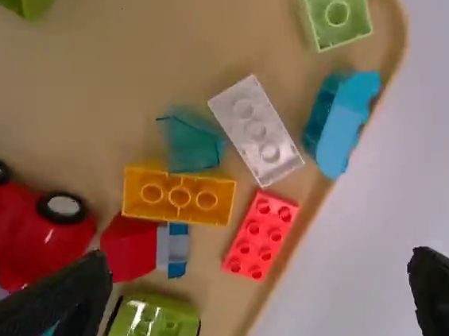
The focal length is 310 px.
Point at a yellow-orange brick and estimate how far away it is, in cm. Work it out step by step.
Position in the image: (179, 195)
Edge pixels: (122, 189), (234, 200)
Apparent size = √((234 − 122)² + (200 − 189)²) = 113 px
Real size ≈ 6.5 cm
Depth = focal length × real size ÷ apparent size = 310 × 6.5 ÷ 113 = 17.8 cm
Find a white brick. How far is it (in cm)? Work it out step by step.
Position in the image: (256, 130)
Edge pixels: (230, 87), (284, 176)
Apparent size = √((284 − 230)² + (176 − 87)²) = 104 px
Real size ≈ 6.5 cm
Depth = focal length × real size ÷ apparent size = 310 × 6.5 ÷ 104 = 19.4 cm
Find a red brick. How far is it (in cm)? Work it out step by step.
Position in the image: (259, 235)
Edge pixels: (239, 227), (281, 247)
Apparent size = √((281 − 239)² + (247 − 227)²) = 47 px
Real size ≈ 3.3 cm
Depth = focal length × real size ÷ apparent size = 310 × 3.3 ÷ 47 = 21.8 cm
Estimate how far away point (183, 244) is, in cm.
20.5
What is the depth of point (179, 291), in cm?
23.1
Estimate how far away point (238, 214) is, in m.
0.212
